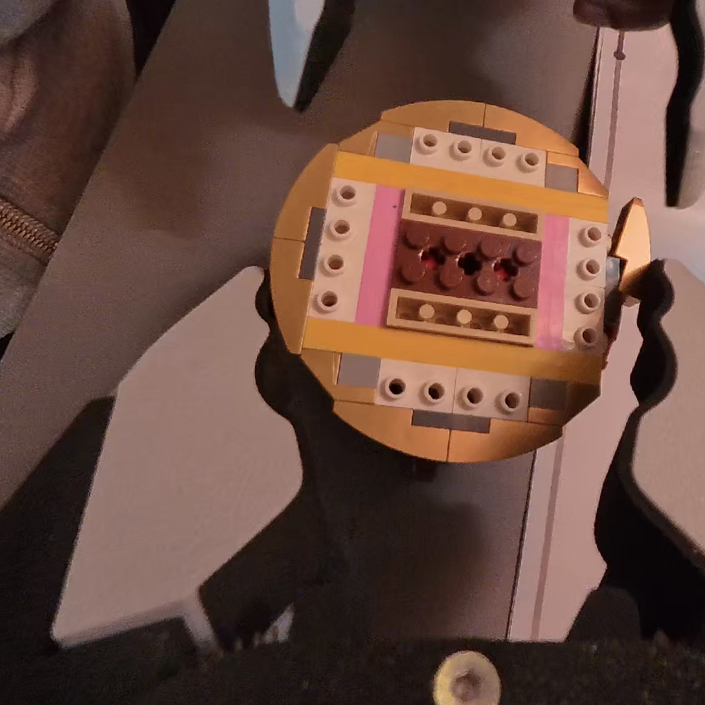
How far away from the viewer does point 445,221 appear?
118 mm

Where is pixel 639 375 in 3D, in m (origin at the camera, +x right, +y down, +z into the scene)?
(0.054, 0.004, 0.095)

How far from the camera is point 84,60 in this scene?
0.694 ft

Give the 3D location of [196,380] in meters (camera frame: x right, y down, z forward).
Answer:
(-0.023, 0.004, 0.097)

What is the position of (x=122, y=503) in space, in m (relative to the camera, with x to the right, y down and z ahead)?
(-0.027, 0.018, 0.079)

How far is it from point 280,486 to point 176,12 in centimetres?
19.1

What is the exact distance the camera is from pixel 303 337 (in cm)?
11.8

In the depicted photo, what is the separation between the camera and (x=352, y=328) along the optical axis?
11.7cm

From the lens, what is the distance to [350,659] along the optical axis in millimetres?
55

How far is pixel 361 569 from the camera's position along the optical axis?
6.69 inches

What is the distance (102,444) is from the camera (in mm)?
88

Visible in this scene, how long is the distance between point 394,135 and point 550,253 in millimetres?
45

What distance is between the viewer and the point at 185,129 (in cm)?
19.4

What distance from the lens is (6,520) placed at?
81 millimetres
